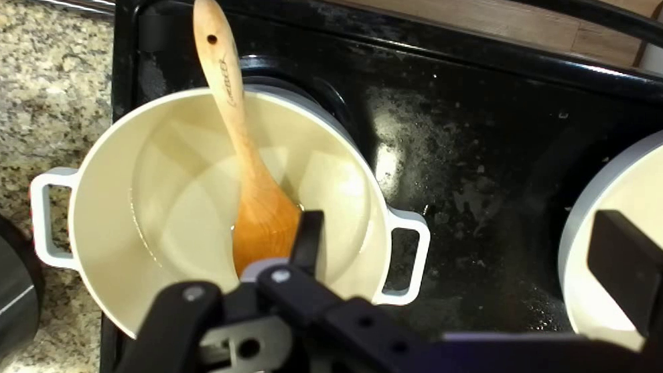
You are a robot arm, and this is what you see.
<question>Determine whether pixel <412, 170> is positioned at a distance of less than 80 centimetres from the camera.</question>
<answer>Yes</answer>
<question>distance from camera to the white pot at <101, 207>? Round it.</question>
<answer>Approx. 41 centimetres</answer>
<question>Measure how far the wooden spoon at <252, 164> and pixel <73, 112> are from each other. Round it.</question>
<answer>Approx. 26 centimetres</answer>
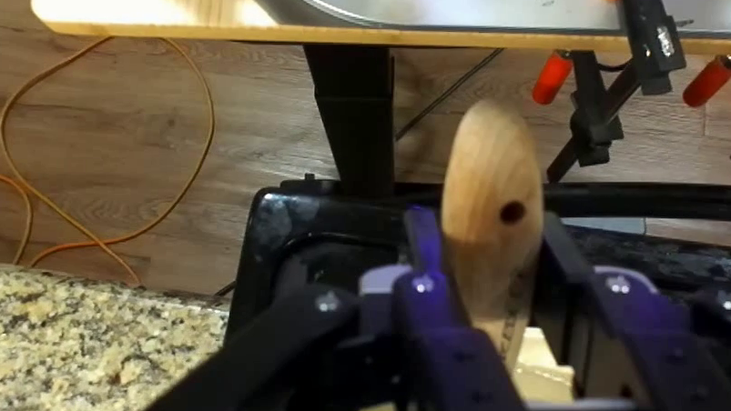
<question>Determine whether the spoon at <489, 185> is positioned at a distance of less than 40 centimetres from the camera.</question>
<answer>Yes</answer>
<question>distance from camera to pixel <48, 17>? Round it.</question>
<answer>Approx. 43 centimetres</answer>
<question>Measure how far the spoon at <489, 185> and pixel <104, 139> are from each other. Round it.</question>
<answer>Approx. 132 centimetres</answer>
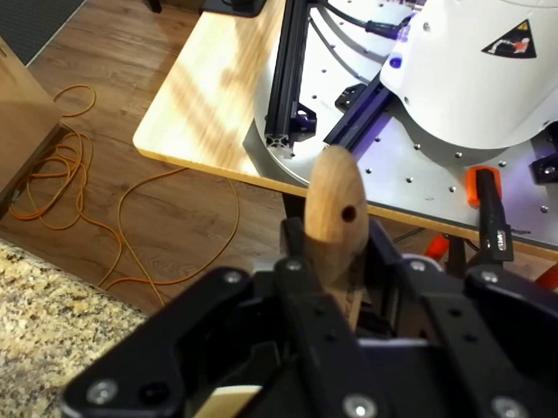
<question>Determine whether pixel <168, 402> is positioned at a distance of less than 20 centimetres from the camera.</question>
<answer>Yes</answer>
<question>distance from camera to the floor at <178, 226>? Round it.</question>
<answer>Approx. 142 centimetres</answer>
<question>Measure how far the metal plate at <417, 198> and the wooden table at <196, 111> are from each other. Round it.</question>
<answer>Approx. 27 centimetres</answer>
